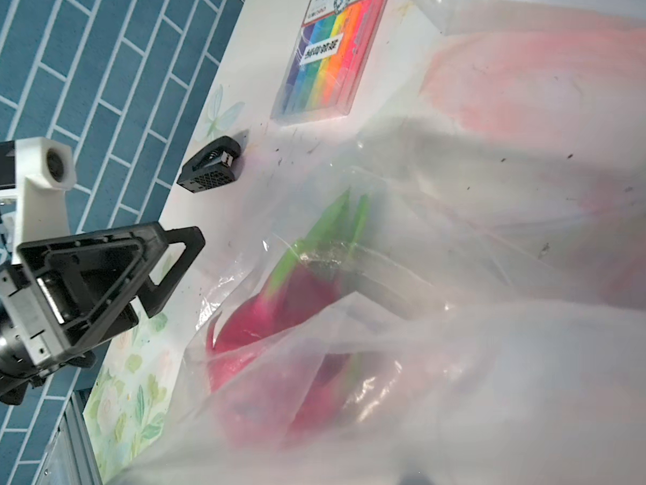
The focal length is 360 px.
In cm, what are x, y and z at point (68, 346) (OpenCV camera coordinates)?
(-14.8, 5.6, 18.4)

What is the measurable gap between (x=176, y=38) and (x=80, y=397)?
597 mm

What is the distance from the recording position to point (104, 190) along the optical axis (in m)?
0.557

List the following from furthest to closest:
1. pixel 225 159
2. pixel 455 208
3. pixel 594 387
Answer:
1. pixel 225 159
2. pixel 455 208
3. pixel 594 387

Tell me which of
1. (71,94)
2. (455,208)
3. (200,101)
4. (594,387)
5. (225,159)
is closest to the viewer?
(594,387)

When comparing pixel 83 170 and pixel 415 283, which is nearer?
pixel 415 283

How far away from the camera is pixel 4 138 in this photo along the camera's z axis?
1.469 ft

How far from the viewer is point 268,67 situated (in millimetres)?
472

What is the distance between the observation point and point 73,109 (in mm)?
503

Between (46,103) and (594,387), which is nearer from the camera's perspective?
(594,387)

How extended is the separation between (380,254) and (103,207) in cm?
50.0

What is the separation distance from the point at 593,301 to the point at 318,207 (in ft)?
0.650

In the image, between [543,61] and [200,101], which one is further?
[200,101]

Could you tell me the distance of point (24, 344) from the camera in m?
0.186

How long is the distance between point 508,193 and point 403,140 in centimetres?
9.0

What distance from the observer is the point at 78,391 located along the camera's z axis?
22.54 inches

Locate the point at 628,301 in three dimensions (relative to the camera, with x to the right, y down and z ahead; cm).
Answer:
(13.7, 2.7, 19.3)

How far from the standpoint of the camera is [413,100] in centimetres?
31.0

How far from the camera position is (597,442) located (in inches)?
7.06

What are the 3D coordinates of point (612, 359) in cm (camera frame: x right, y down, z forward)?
(12.9, 5.1, 18.8)

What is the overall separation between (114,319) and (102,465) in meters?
0.384

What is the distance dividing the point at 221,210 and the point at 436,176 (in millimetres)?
260

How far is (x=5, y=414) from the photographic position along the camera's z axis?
0.507m
